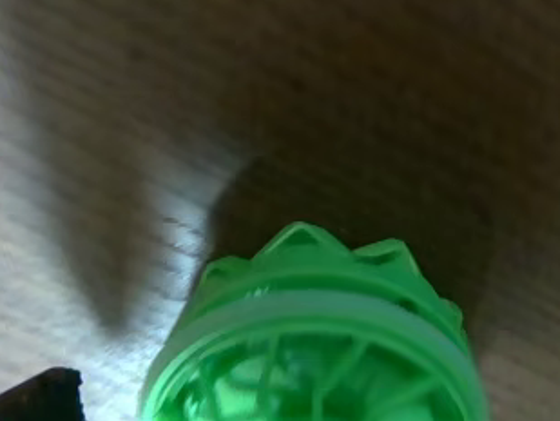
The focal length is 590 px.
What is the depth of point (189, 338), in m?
0.08
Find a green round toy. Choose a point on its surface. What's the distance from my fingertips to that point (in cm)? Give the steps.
Where the fingertips would meet: pixel (350, 401), depth: about 9.5 cm
Green round toy: pixel (312, 411), depth: about 8.0 cm
Ahead = object depth - fingertip depth = 8.0 - 9.5 = -1.5 cm
Right of the fingertips: about -0.5 cm
Down from the fingertips: about -0.4 cm
Distance = sqrt(ahead^2 + right^2 + down^2) = sqrt((-1.5)^2 + (-0.5)^2 + (-0.4)^2) = 1.6 cm
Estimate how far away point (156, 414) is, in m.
0.09
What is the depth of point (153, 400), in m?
0.09
